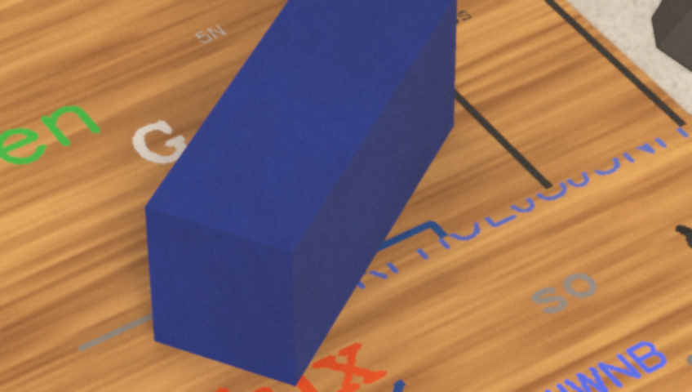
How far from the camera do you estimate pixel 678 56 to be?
1.813 ft

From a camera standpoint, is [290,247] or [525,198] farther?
[525,198]

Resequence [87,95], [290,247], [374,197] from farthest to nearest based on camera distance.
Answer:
1. [87,95]
2. [374,197]
3. [290,247]

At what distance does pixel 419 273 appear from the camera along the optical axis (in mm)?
897

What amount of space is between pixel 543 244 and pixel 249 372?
0.10m

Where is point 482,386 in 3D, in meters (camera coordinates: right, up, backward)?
(0.038, -0.054, -0.864)

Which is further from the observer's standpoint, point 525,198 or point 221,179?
point 525,198

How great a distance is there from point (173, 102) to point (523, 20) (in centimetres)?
11.6

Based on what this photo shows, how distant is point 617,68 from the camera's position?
0.96m

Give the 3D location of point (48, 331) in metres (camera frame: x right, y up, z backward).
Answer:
(-0.085, -0.039, -0.880)

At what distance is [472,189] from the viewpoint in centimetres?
92.2

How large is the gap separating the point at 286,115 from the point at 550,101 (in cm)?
11.6

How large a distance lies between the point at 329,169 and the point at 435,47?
6.8 cm

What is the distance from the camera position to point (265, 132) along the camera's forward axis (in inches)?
33.93

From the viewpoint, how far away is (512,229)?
35.81 inches

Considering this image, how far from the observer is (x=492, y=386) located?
864 mm

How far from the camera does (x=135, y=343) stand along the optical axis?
0.88 metres

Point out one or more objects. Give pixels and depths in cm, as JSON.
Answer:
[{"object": "block", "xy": [299, 180], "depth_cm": 84.8}]
